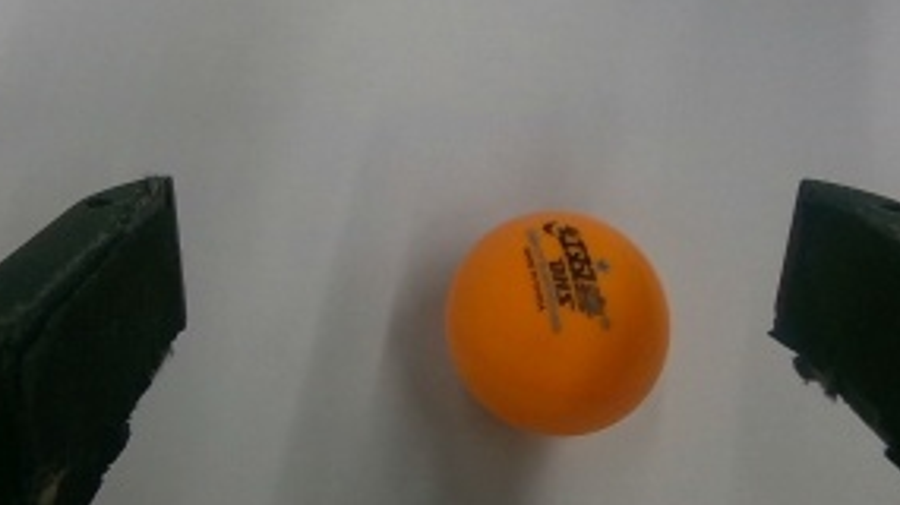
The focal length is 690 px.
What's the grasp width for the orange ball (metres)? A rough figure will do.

Looks like 0.04 m.

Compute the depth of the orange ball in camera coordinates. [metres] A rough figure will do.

The orange ball sits about 0.11 m away.

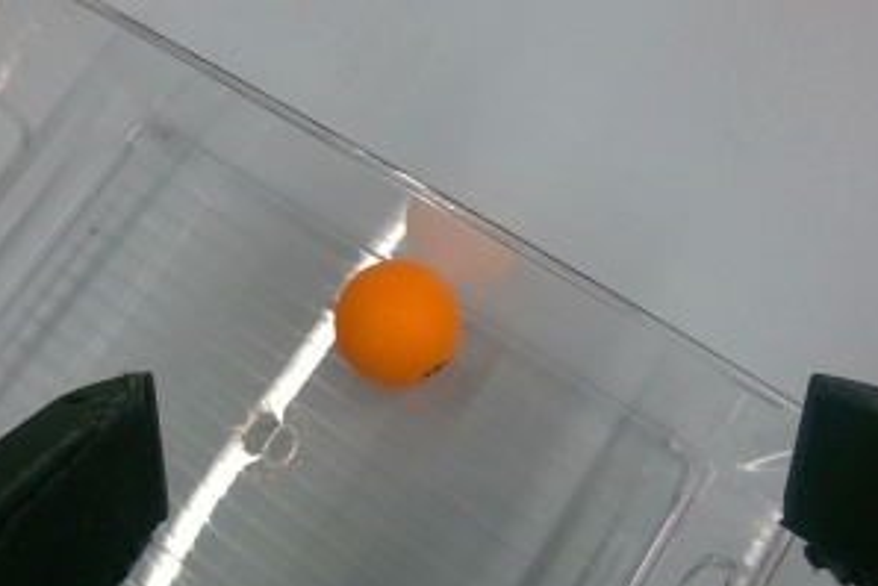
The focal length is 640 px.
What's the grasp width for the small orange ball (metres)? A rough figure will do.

Looks like 0.04 m.

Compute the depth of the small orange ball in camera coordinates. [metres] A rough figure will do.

The small orange ball sits about 0.19 m away.

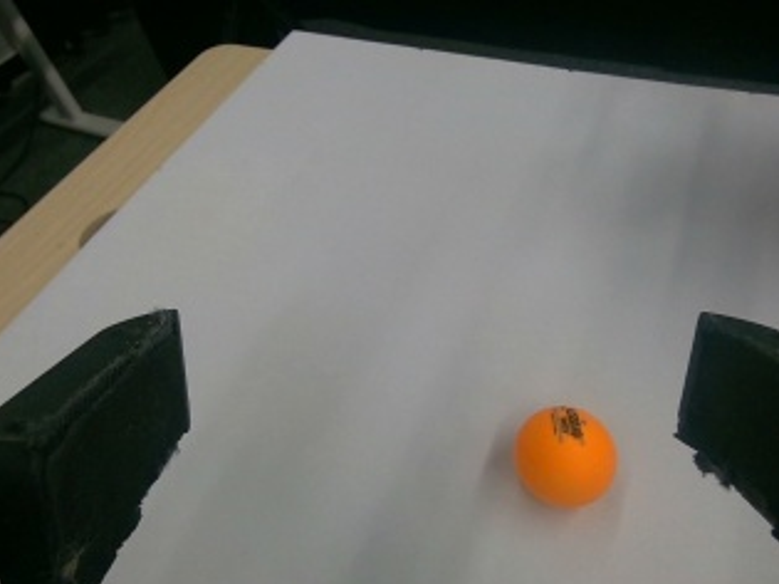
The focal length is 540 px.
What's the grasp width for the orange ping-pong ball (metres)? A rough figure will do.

Looks like 0.04 m.

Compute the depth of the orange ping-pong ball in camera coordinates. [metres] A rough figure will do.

The orange ping-pong ball sits about 0.20 m away.

